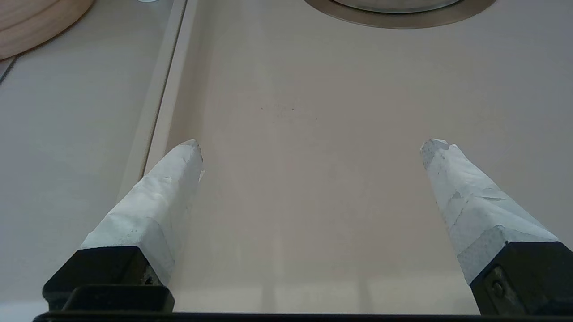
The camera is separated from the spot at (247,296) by 21.9 centimeters.
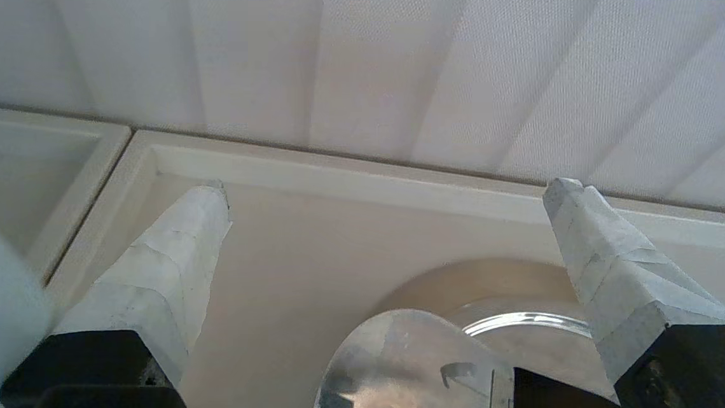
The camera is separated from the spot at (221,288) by 26.0 centimeters.
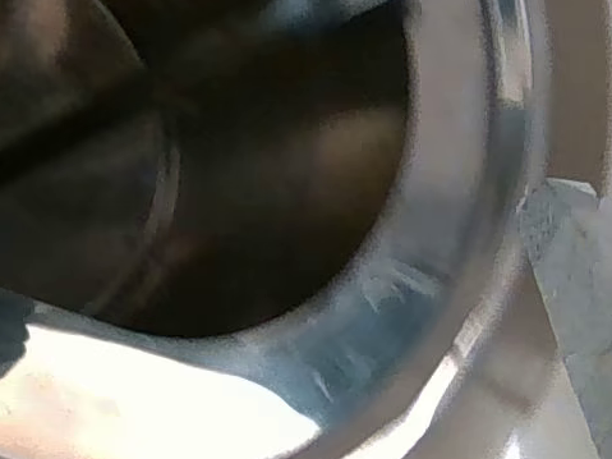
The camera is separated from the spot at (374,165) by 25.4 centimeters.
